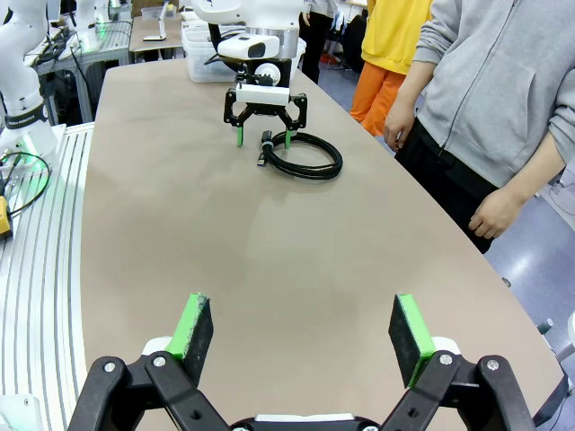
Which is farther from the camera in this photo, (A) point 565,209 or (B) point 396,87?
(A) point 565,209

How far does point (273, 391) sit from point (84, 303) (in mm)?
245

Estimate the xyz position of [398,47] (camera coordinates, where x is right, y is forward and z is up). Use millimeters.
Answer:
(585, 1500, 948)

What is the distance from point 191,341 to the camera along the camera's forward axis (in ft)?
0.337

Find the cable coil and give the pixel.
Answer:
(337, 162)

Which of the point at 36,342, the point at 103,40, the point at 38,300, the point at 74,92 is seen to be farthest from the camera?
the point at 74,92

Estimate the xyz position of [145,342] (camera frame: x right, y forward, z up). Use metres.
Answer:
(-0.156, 0.314, -0.130)

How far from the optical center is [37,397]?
0.336 metres

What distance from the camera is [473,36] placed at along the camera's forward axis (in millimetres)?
544

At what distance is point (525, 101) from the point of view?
476 millimetres

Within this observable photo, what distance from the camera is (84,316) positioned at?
318 mm

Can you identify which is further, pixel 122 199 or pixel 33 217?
pixel 33 217

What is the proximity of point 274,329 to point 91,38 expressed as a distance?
193.9 cm

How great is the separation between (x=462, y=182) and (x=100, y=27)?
257.2 centimetres

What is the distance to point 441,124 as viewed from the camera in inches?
27.09

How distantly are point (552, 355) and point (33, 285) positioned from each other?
0.902 meters

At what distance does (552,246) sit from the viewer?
195.9 cm

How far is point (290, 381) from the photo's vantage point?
1.023 feet
